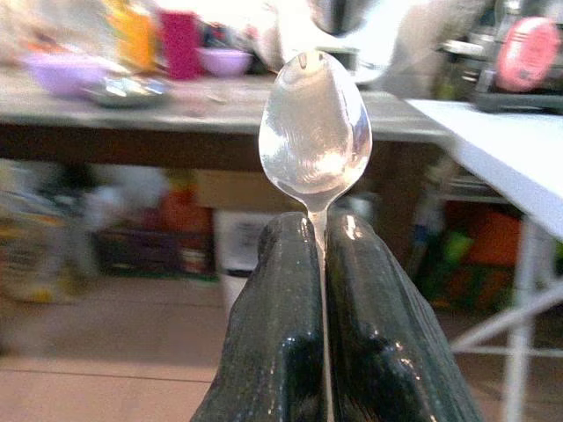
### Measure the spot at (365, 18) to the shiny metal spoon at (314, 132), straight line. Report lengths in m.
1.000 m

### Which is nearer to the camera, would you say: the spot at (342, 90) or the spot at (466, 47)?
The spot at (342, 90)

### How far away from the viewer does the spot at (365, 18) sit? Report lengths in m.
0.966 m

